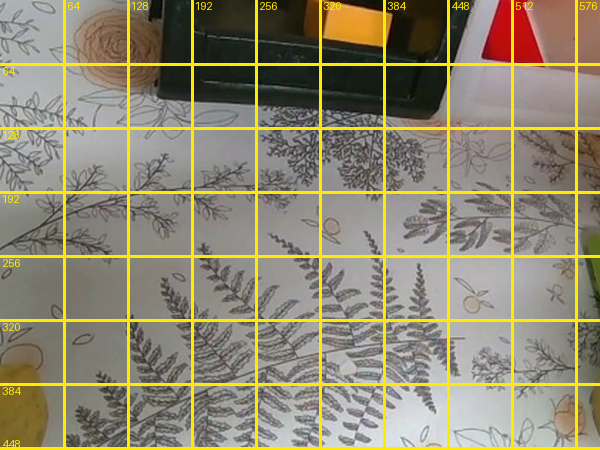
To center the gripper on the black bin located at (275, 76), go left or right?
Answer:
left
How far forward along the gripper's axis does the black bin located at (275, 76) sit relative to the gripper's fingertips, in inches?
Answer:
5.6
